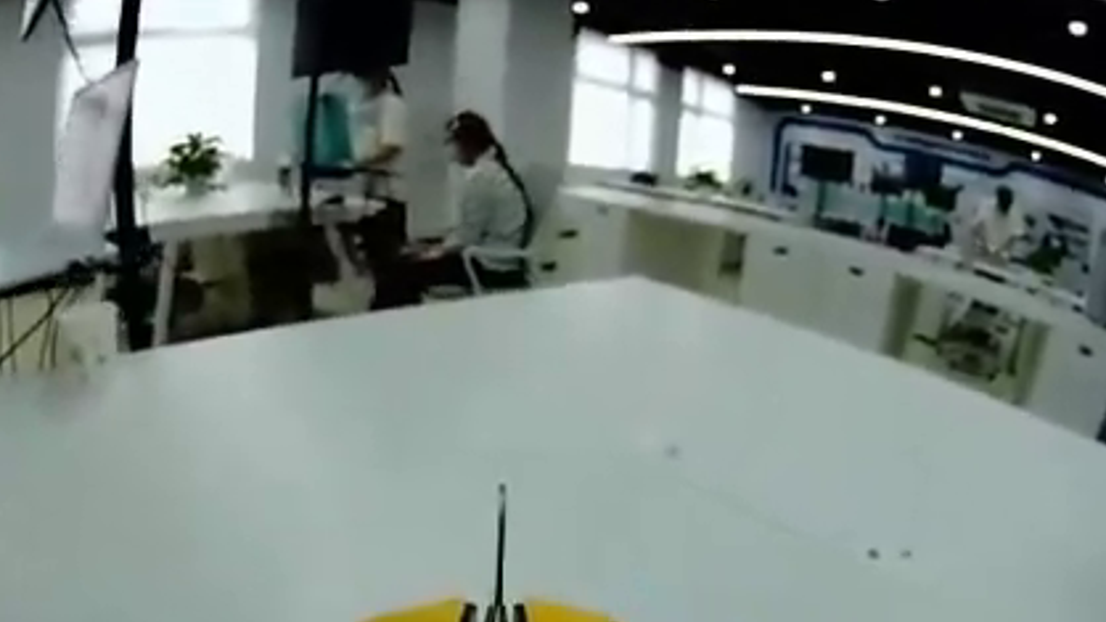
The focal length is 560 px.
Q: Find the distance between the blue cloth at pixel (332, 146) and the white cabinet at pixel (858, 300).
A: 87.5 inches.
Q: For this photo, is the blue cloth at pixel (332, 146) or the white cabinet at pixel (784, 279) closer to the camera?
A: The blue cloth.
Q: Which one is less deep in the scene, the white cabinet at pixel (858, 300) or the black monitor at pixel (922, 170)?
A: The white cabinet.
